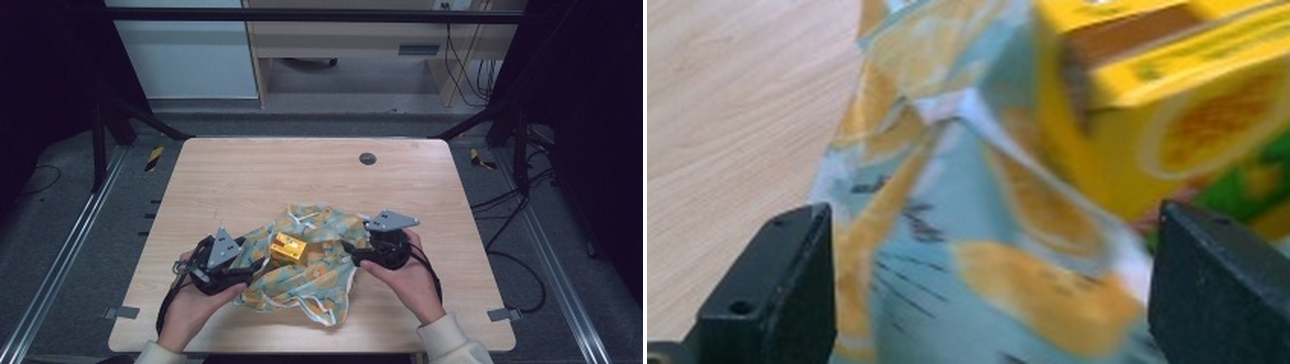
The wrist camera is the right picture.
* **Distance (the carton at (1217,58), pixel (1279,166)):** 4 cm.
* **more distant of the carton at (1217,58) / pixel (1279,166):** Pixel (1279,166).
* **camera-to-pixel (802,143) distance:** 27 cm.
* **pixel (983,208) distance from viewpoint:** 13 cm.
